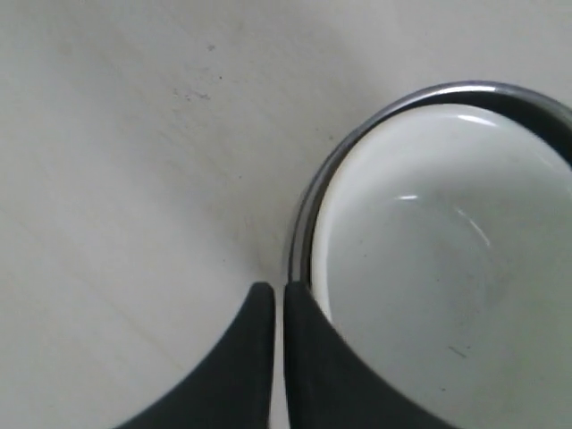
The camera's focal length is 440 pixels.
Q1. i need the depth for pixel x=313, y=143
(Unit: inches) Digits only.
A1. 9.1

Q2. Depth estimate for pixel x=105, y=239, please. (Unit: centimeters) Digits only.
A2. 20.7

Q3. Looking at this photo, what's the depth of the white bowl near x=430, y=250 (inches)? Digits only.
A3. 8.8

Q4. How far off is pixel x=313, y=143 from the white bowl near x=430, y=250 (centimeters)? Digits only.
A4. 8.1

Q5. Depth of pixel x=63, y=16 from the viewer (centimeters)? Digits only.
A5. 22.2

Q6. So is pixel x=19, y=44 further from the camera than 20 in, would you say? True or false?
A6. false

